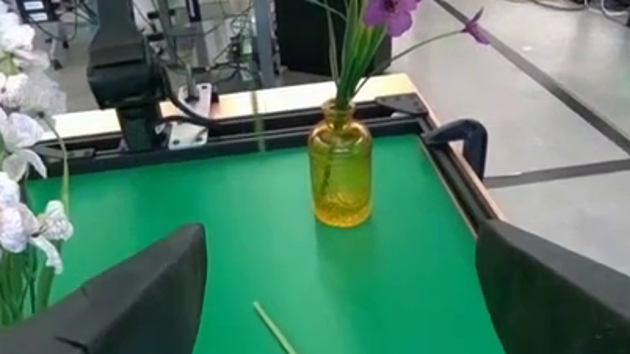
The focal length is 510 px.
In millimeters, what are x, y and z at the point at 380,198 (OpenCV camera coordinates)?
(72, 24, 583)

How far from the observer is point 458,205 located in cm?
56.0

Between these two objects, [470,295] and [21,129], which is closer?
[21,129]

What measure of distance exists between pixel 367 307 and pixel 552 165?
1.826m

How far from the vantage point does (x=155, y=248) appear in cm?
9.0

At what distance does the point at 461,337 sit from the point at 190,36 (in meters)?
2.569

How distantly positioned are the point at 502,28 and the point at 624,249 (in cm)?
208.9

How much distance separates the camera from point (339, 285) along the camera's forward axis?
18.68 inches

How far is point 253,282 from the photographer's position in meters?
0.484

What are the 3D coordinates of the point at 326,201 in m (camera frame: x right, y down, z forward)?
(0.011, 0.025, 0.530)

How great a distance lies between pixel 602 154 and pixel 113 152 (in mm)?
1996

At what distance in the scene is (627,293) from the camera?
74mm

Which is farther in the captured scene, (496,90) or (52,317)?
(496,90)

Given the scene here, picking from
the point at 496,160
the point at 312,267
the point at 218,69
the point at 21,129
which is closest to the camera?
the point at 21,129

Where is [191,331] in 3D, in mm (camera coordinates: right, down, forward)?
(-23, 29, 94)

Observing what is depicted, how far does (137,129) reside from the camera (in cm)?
65.1

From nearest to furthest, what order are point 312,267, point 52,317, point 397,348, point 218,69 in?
point 52,317
point 397,348
point 312,267
point 218,69

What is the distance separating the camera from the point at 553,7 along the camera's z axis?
360.8 centimetres

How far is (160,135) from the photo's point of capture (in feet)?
2.214

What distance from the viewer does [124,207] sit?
1.955ft

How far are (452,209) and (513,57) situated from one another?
8.873 ft

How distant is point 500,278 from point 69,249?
21.07 inches

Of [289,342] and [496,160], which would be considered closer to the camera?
[289,342]
